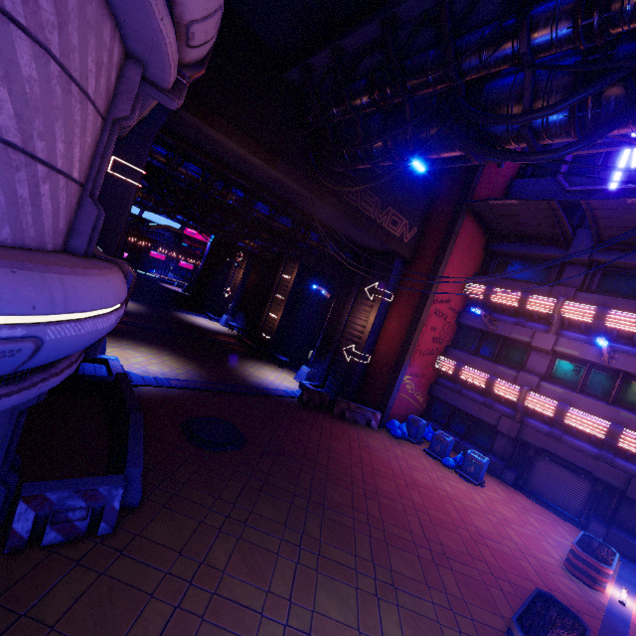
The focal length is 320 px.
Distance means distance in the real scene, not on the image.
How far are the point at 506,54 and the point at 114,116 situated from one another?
7.56 meters

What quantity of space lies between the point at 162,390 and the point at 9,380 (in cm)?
945

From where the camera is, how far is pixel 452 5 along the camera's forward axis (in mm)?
6953

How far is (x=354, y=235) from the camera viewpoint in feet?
56.3

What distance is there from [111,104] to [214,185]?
10276mm

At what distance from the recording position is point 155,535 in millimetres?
6125

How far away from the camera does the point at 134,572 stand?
5.30 m

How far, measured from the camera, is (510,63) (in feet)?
22.1

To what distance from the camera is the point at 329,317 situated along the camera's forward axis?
2186 centimetres

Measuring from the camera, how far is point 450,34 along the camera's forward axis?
22.3 feet

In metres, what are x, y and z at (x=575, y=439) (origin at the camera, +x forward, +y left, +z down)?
(14.53, -11.78, 5.56)

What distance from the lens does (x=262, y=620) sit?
529 cm

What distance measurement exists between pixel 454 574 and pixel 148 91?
12.4m

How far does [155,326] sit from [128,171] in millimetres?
13479

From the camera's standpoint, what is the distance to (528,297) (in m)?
16.4

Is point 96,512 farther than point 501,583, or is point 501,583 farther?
point 501,583

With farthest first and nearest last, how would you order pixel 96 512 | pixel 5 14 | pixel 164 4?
pixel 96 512
pixel 164 4
pixel 5 14

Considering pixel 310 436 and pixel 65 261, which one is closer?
pixel 65 261

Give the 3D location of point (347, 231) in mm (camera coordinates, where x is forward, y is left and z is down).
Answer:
(16844, -1553, -4606)

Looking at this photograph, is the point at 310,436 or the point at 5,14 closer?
the point at 5,14

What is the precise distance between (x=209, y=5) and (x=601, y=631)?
15.1m

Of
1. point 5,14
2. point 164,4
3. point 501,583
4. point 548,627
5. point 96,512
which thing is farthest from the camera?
point 501,583

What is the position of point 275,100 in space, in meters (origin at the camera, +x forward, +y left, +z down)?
(11.30, 1.50, -7.72)
